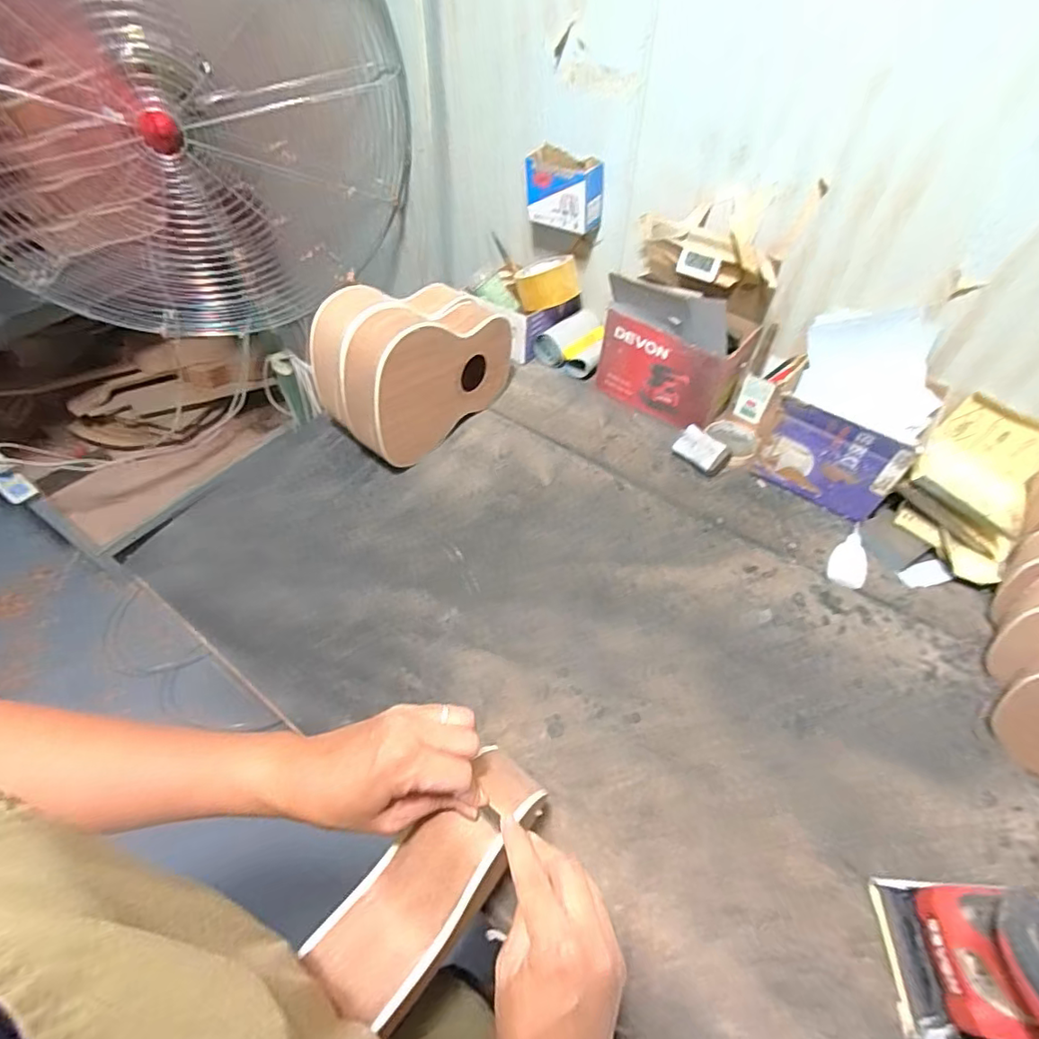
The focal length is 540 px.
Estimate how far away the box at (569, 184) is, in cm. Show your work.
Edges: (557, 147), (557, 230)
Physical size ≈ 12.9 cm
Apparent size = 230 − 147 = 83 px
Distance = focal length × physical size ÷ apparent size = 540 × 12.9 ÷ 83 = 83.9 cm
